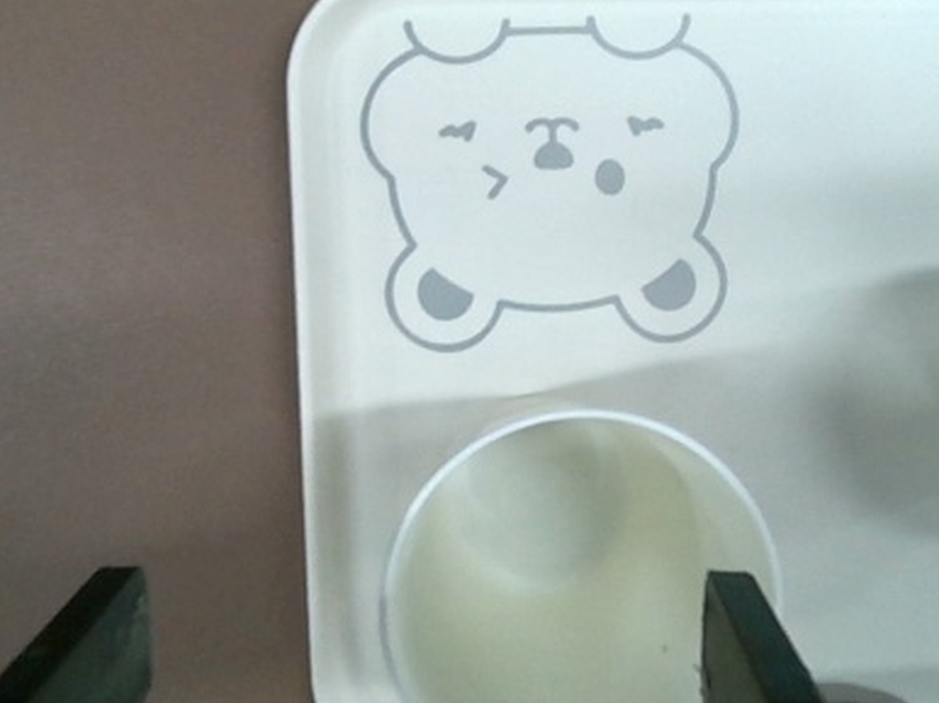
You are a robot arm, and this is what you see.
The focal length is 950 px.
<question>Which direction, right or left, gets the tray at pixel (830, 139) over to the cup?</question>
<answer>left</answer>
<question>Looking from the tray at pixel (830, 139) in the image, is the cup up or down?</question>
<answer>down</answer>
